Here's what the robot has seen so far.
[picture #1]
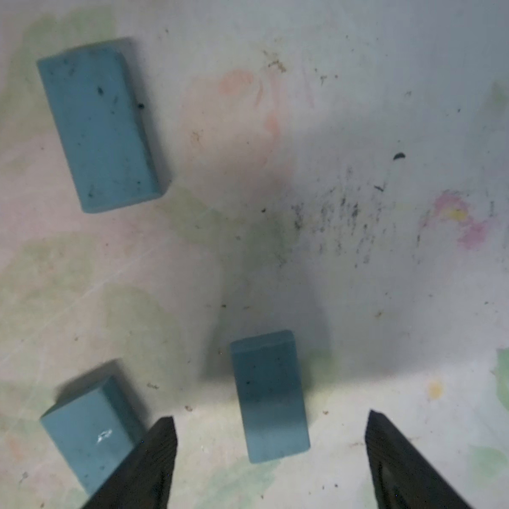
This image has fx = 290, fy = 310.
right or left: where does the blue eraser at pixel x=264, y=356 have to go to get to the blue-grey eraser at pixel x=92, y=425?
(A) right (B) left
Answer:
B
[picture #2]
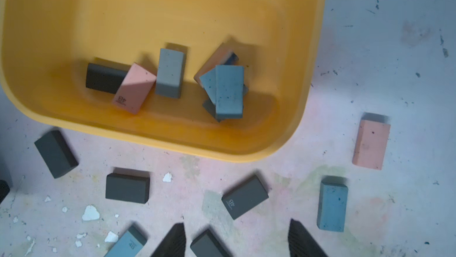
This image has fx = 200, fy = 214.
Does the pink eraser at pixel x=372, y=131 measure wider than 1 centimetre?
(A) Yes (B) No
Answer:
A
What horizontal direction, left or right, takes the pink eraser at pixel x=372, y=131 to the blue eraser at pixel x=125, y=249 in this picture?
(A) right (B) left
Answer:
B
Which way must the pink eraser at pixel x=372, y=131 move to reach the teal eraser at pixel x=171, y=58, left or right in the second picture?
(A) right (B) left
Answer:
B
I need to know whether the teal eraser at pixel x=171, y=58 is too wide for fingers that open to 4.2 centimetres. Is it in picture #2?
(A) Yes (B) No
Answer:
B
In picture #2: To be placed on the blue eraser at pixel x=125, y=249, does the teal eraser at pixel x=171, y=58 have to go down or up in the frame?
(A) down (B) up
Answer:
A
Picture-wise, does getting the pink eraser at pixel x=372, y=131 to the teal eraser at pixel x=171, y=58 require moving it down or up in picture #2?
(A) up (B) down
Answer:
A
